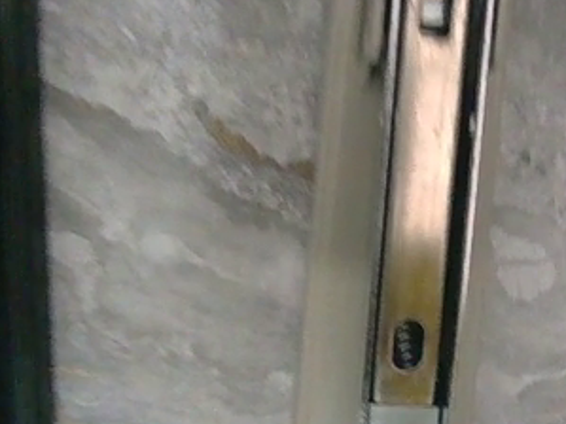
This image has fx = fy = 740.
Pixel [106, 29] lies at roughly 14.4 cm from the camera.
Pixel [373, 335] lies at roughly 11.7 cm from the camera.
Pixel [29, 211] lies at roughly 14.6 cm from the camera.
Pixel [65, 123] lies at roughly 14.8 cm from the camera.
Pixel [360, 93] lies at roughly 14.2 cm from the camera.
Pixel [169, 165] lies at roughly 14.8 cm from the camera.
